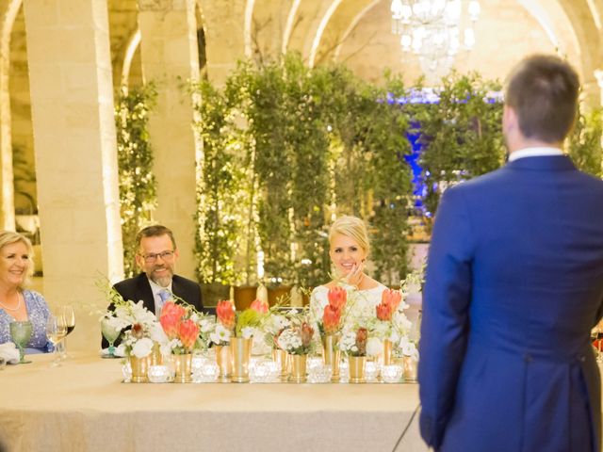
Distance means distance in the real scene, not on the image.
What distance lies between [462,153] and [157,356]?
674 centimetres

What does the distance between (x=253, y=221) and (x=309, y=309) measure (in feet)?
21.2

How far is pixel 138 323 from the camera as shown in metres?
3.91

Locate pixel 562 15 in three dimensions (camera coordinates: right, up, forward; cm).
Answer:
(503, 405, 1839)

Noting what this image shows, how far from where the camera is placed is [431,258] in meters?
2.46

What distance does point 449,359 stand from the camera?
2416 millimetres

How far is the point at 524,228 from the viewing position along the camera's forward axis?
7.86 ft

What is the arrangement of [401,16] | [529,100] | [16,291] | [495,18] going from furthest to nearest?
1. [495,18]
2. [401,16]
3. [16,291]
4. [529,100]

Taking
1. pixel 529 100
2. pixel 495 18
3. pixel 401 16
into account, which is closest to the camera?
pixel 529 100

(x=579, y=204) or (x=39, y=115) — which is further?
(x=39, y=115)

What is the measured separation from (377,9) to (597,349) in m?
18.1

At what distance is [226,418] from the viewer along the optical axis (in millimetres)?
3316

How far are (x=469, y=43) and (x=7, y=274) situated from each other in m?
10.9

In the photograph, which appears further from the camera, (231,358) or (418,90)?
(418,90)

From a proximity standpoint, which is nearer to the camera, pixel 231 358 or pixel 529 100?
pixel 529 100

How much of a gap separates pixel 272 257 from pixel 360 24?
41.0 ft

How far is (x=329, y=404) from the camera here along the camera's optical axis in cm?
336

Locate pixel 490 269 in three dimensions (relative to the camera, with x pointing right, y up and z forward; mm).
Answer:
(476, -110, 2408)

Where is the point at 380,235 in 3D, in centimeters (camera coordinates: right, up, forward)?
(85, -11, 1037)

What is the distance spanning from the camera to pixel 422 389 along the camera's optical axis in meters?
2.45

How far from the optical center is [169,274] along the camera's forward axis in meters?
5.36

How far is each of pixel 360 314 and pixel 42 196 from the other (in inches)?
161

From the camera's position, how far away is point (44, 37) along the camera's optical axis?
7234mm
